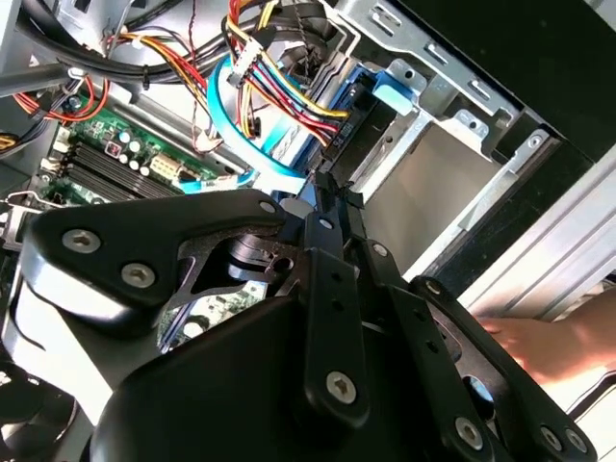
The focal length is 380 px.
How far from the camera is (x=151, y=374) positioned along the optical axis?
0.196 ft

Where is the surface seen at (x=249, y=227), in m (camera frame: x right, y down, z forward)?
(-0.015, 0.000, 0.103)

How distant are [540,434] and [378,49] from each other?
0.473ft

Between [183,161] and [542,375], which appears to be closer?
[183,161]

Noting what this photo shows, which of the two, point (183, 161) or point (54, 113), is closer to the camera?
point (54, 113)

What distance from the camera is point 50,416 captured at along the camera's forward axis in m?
0.314

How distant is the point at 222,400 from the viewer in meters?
0.061

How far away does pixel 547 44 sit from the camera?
0.134 metres

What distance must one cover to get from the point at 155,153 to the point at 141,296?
26.7 cm

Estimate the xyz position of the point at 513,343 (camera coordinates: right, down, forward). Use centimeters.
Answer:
(21.3, 11.8, 38.9)

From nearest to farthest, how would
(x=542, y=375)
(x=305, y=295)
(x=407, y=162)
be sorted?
(x=305, y=295), (x=407, y=162), (x=542, y=375)

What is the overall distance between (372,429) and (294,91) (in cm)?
12.4

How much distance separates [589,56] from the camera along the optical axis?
0.446 ft

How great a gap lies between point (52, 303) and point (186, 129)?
26.7 centimetres

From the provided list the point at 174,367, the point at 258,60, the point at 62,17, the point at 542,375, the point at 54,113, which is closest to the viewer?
the point at 174,367

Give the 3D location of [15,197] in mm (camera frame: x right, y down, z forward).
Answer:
(-232, -25, 301)

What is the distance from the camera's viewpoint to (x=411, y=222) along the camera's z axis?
0.819 ft

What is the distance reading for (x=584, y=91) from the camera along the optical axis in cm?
14.1

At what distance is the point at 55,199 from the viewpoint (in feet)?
1.029

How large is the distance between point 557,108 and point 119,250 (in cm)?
15.8

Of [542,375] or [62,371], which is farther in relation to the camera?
[542,375]

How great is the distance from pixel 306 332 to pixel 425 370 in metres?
0.026

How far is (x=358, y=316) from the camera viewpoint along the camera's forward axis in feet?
0.274
